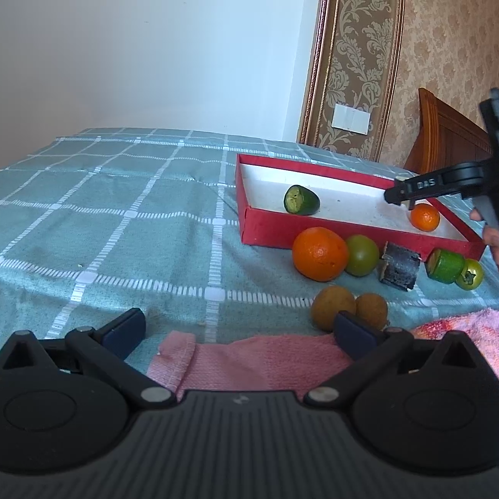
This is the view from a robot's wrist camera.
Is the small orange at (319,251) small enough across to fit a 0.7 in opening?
no
